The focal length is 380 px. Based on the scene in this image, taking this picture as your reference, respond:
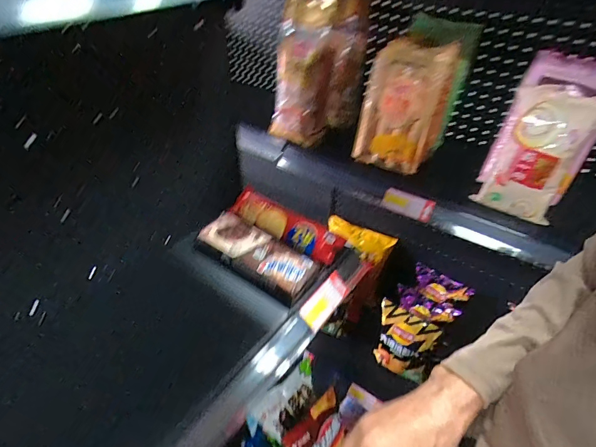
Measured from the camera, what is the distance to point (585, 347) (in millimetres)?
261

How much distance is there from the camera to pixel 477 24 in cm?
66.9

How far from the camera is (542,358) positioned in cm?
29.3

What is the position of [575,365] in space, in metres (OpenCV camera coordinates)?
(0.191, 0.098, 0.261)

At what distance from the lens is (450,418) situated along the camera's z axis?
0.337 meters

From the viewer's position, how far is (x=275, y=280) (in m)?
0.543

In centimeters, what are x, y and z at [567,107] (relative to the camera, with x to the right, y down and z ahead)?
(40.2, -17.3, 56.4)

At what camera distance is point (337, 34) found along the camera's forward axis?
2.384 feet

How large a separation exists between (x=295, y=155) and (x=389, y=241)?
1.393ft

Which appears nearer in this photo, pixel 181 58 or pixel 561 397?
pixel 561 397

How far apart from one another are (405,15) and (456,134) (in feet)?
0.873

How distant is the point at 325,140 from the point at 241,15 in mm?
408

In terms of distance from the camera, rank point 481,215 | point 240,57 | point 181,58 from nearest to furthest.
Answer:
point 181,58, point 481,215, point 240,57

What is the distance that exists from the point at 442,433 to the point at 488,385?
0.063m

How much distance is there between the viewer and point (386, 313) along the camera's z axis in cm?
100.0

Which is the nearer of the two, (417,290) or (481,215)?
(481,215)

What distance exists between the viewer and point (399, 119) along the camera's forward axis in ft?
2.353

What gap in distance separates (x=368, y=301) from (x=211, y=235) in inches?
27.36

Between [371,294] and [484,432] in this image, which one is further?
[371,294]

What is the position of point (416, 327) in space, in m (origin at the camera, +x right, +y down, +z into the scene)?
(0.301, 0.265, 0.962)

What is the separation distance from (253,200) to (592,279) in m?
0.461

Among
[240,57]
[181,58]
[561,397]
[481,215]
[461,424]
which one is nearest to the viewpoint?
[561,397]

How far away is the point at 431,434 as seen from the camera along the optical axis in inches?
13.15
